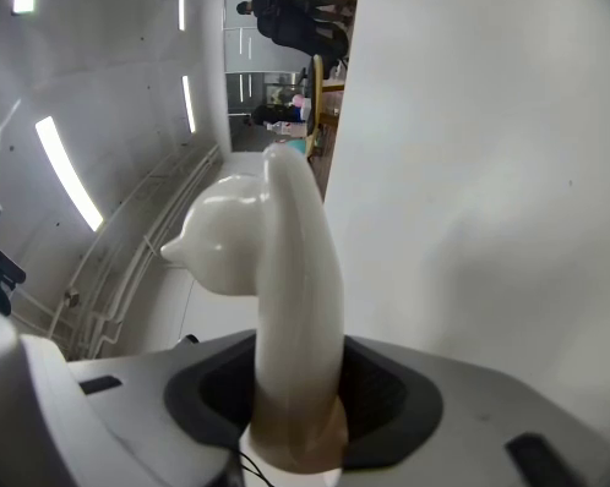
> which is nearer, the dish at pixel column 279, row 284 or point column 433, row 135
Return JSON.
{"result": "dish at pixel column 279, row 284"}
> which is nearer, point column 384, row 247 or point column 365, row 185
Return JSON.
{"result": "point column 384, row 247"}
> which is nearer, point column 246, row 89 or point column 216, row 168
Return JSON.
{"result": "point column 246, row 89"}
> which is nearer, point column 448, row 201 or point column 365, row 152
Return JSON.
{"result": "point column 448, row 201"}
